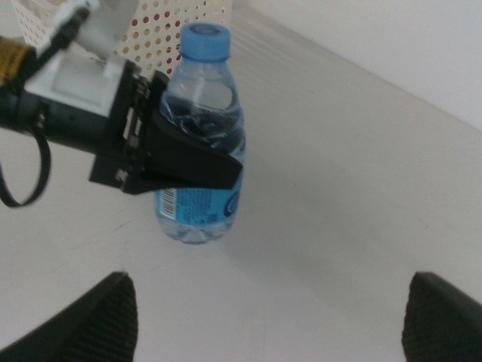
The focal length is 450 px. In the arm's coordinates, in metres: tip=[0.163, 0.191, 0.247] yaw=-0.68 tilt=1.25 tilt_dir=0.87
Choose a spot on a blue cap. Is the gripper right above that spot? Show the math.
Blue cap: at (204, 35)
Spot straight below the gripper: below the image
Offset right in the image: about -0.036 m
Offset up in the image: about 0.199 m
Image right, in the arm's axes = (cos(yaw), sin(yaw)) = (cos(-0.68), sin(-0.68)) = (0.778, -0.629)
Image up, in the arm's axes = (-sin(yaw), cos(yaw)) = (0.629, 0.778)
Move = offset right * image right + offset up * image up = -0.036 * (0.778, -0.629) + 0.199 * (0.629, 0.778) = (0.097, 0.177) m
Goal = tip + move = (0.163, 0.191) + (0.097, 0.177) = (0.260, 0.368) m
Distance to move = sqrt(0.097^2 + 0.177^2) = 0.202 m
Lined up (within 0.02 m)? 0.202 >= 0.02, so no
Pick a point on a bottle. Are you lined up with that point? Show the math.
Bottle: at (200, 100)
Spot straight below the gripper: below the image
Offset right in the image: about -0.037 m
Offset up in the image: about 0.181 m
Image right, in the arm's axes = (cos(yaw), sin(yaw)) = (cos(-0.68), sin(-0.68)) = (0.778, -0.629)
Image up, in the arm's axes = (-sin(yaw), cos(yaw)) = (0.629, 0.778)
Move = offset right * image right + offset up * image up = -0.037 * (0.778, -0.629) + 0.181 * (0.629, 0.778) = (0.085, 0.164) m
Goal = tip + move = (0.163, 0.191) + (0.085, 0.164) = (0.248, 0.355) m
Distance to move = sqrt(0.085^2 + 0.164^2) = 0.185 m
Lined up (within 0.02 m)? 0.185 >= 0.02, so no
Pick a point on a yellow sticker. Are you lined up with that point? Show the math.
Yellow sticker: at (10, 51)
Spot straight below the gripper: below the image
Offset right in the image: about -0.142 m
Offset up in the image: about 0.171 m
Image right, in the arm's axes = (cos(yaw), sin(yaw)) = (cos(-0.68), sin(-0.68)) = (0.778, -0.629)
Image up, in the arm's axes = (-sin(yaw), cos(yaw)) = (0.629, 0.778)
Move = offset right * image right + offset up * image up = -0.142 * (0.778, -0.629) + 0.171 * (0.629, 0.778) = (-0.003, 0.222) m
Goal = tip + move = (0.163, 0.191) + (-0.003, 0.222) = (0.160, 0.413) m
Distance to move = sqrt((-0.003)^2 + 0.222^2) = 0.222 m
Lined up (within 0.02 m)? 0.222 >= 0.02, so no
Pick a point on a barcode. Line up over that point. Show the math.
Barcode: at (171, 202)
Spot straight below the gripper: below the image
Offset right in the image: about -0.057 m
Offset up in the image: about 0.176 m
Image right, in the arm's axes = (cos(yaw), sin(yaw)) = (cos(-0.68), sin(-0.68)) = (0.778, -0.629)
Image up, in the arm's axes = (-sin(yaw), cos(yaw)) = (0.629, 0.778)
Move = offset right * image right + offset up * image up = -0.057 * (0.778, -0.629) + 0.176 * (0.629, 0.778) = (0.066, 0.173) m
Goal = tip + move = (0.163, 0.191) + (0.066, 0.173) = (0.229, 0.364) m
Distance to move = sqrt(0.066^2 + 0.173^2) = 0.185 m
Lined up to begin with (within 0.02 m)? 0.185 >= 0.02, so no
